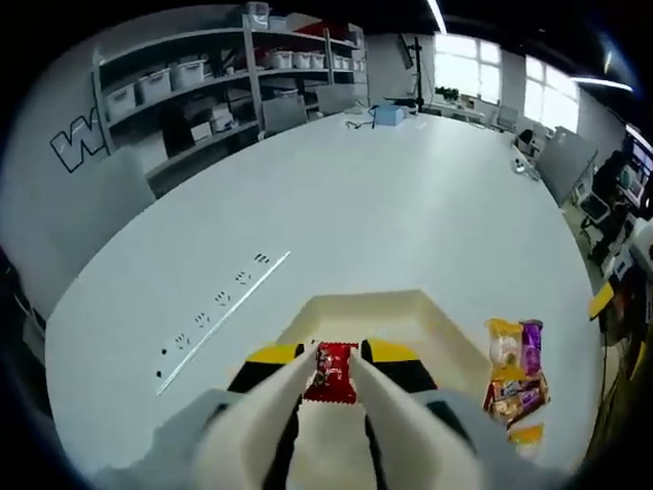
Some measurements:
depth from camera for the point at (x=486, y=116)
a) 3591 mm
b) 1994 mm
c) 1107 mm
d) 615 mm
b
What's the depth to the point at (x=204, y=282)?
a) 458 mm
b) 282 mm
b
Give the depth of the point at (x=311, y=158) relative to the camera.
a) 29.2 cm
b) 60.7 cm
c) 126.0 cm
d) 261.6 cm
b
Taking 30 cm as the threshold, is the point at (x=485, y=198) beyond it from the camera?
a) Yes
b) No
a
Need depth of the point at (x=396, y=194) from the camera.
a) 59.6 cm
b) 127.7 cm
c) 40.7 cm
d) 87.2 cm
c
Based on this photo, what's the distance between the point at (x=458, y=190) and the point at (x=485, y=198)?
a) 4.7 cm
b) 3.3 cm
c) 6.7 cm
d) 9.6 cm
c
